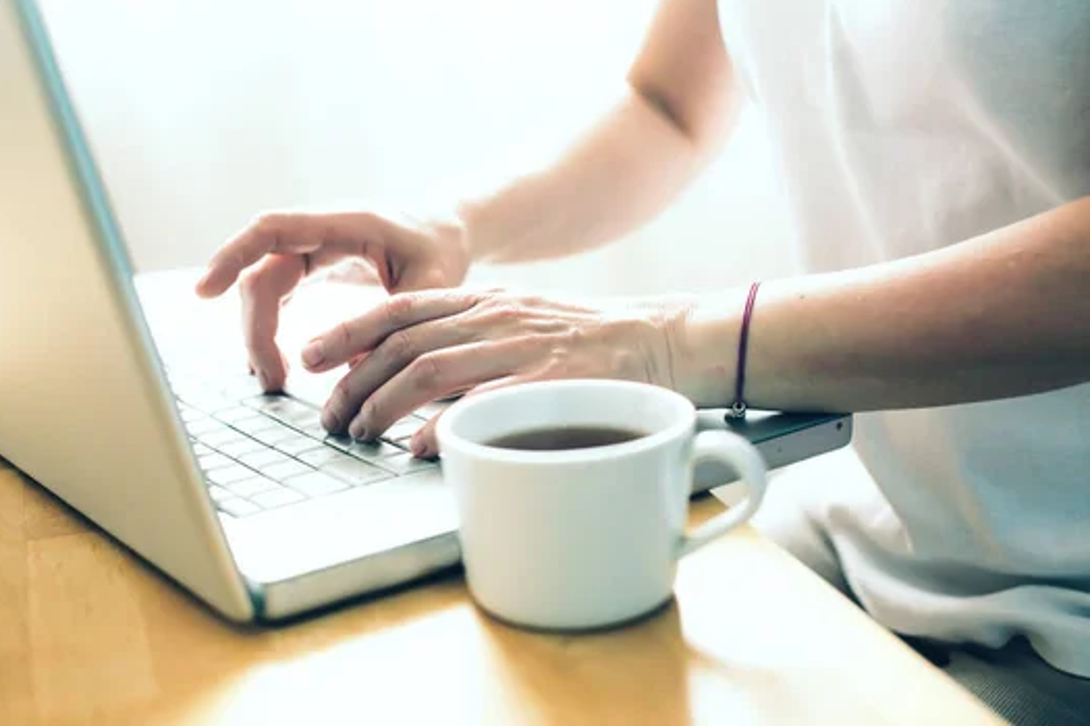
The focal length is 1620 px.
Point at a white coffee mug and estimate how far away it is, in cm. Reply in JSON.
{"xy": [582, 500], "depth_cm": 53.5}
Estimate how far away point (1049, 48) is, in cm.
73.3
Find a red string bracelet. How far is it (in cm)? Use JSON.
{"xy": [742, 357], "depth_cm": 69.1}
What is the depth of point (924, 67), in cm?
79.2
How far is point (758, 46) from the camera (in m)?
0.934
